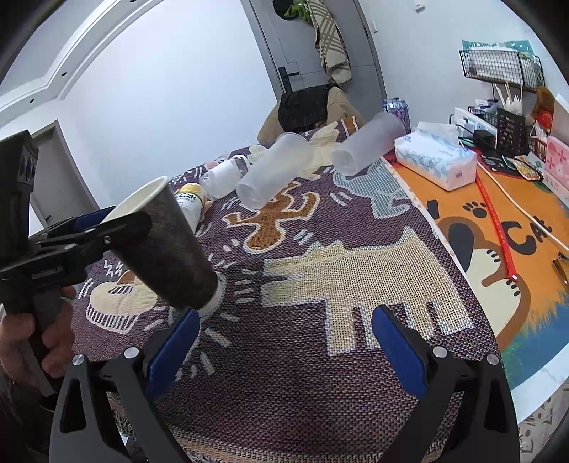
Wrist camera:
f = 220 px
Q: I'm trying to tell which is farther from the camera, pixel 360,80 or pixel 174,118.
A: pixel 174,118
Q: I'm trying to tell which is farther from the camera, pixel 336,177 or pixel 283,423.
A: pixel 336,177
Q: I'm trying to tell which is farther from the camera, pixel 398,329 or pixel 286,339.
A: pixel 286,339
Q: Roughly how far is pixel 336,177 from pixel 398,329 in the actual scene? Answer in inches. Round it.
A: 13 inches
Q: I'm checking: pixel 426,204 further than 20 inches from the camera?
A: no
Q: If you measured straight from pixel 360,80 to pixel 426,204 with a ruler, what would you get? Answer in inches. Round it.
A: 66 inches
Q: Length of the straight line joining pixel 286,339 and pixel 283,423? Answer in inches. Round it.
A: 3 inches
